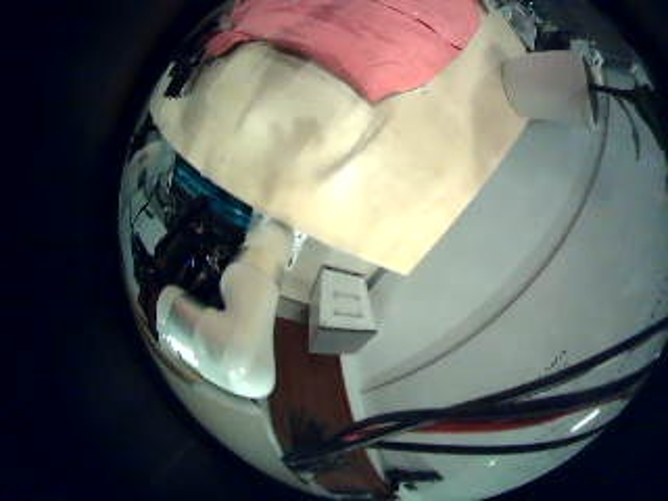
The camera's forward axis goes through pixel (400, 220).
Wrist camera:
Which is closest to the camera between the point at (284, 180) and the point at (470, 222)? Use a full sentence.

From the camera's viewpoint, the closer of the point at (284, 180) and the point at (470, 222) is the point at (284, 180).

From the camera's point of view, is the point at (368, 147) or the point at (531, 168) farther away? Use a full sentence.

Between the point at (531, 168) and the point at (368, 147), the one lying at greater depth is the point at (531, 168).

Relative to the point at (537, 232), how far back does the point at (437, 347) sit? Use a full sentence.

From the viewpoint, the point at (437, 347) is farther than the point at (537, 232) by approximately 12.1 cm.

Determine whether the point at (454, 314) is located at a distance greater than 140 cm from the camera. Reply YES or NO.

NO

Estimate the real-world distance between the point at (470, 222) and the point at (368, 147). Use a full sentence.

Going straight from the point at (470, 222) to the point at (368, 147) covers 75.5 cm.

